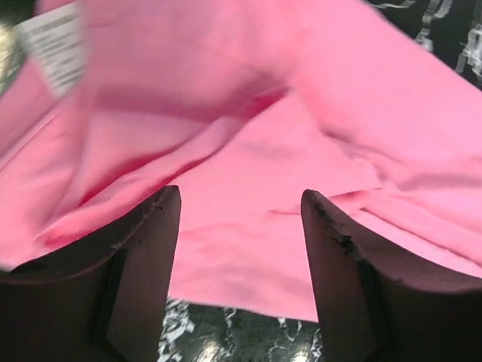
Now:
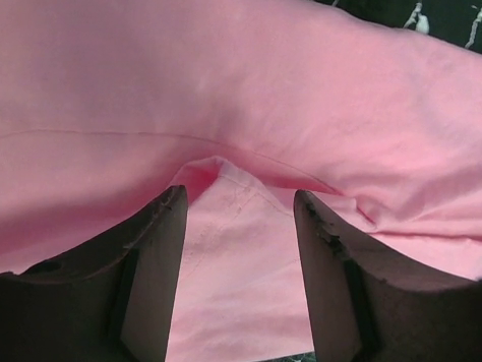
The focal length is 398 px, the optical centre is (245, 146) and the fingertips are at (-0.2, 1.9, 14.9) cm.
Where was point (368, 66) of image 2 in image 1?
[391, 59]
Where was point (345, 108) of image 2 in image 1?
[372, 85]
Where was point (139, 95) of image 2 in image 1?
[239, 29]
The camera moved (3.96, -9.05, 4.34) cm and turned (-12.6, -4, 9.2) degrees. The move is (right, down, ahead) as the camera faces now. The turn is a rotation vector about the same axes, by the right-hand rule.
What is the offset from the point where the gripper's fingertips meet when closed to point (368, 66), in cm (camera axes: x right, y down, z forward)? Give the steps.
Same point in image 1: (391, 59)
Lens distortion: small
Corrected for the turn = (391, 59) rotated by (12.6, 4, -9.2) degrees = (412, -71)
Shift in y = -71 - 66 = -137 px
Pixels from centre = -71 - 146 = -217 px
Depth = (focal length * move down - pixels from centre * move ahead) / shift = (398 * (-9.05) - (-217) * 4.34) / (-137) = (-3601.9 - (-941.78)) / (-137) = -2660.12 / (-137) = 19.4 cm
Right of the camera = (x - centre x) * depth / focal length = (368 - 245) * 19.4 / 398 = 6.0 cm
Down from the camera = (y - centre y) * depth / focal length = (66 - 146) * 19.4 / 398 = -3.9 cm
From the fingertips = (right, down, depth) - fingertips = (6.0, -3.9, 19.4) - (-0.2, 1.9, 14.9) = (6.2, -5.8, 4.5) cm
Is that point where the fingertips would close? no
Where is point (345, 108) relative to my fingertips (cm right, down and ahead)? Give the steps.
Same point in image 1: (372, 85)
Lens distortion: small
Corrected for the turn = (372, 85) rotated by (12.6, 4, -9.2) degrees = (393, -36)
Shift in y = -36 - 108 = -144 px
Pixels from centre = -36 - 146 = -182 px
Depth = (focal length * move down - pixels from centre * move ahead) / shift = (398 * (-9.05) - (-182) * 4.34) / (-144) = (-3601.9 - (-789.88)) / (-144) = -2812.02 / (-144) = 19.5 cm
Right of the camera = (x - centre x) * depth / focal length = (345 - 245) * 19.5 / 398 = 4.9 cm
Down from the camera = (y - centre y) * depth / focal length = (108 - 146) * 19.5 / 398 = -1.9 cm
From the fingertips = (right, down, depth) - fingertips = (4.9, -1.9, 19.5) - (-0.2, 1.9, 14.9) = (5.1, -3.8, 4.6) cm
Is that point where the fingertips would close? no
